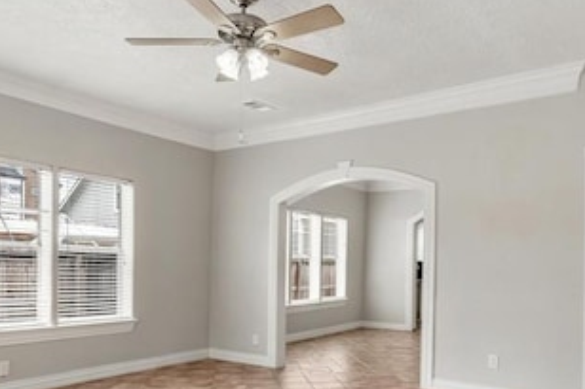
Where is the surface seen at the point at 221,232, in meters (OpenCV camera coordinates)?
(-0.87, 0.52, 6.71)

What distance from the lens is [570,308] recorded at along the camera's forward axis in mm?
4059

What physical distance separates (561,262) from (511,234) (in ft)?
1.60

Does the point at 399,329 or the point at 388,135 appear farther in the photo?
the point at 399,329

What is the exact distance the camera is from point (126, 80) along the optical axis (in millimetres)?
5043

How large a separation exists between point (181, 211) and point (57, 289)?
5.50 ft

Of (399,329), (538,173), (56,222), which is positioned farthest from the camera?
(399,329)

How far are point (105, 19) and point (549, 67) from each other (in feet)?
11.2

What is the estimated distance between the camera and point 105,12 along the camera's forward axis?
375cm

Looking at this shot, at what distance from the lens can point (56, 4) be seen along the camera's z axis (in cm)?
369

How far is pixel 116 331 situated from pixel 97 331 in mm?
212

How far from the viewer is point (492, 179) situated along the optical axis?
15.3 feet

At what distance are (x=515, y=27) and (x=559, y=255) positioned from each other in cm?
188

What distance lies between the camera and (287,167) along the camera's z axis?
6.22 m

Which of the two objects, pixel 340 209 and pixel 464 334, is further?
pixel 340 209

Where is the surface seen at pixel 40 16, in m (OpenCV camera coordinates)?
(-1.65, -1.15, 3.87)

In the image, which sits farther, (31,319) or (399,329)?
(399,329)

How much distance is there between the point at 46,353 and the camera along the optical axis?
16.7ft

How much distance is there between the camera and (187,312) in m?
6.40

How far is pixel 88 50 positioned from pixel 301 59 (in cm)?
194

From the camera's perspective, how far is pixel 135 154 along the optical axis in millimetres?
6055

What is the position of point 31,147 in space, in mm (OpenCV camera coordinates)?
(-2398, -394, 5229)

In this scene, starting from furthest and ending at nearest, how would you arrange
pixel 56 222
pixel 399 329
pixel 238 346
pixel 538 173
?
1. pixel 399 329
2. pixel 238 346
3. pixel 56 222
4. pixel 538 173
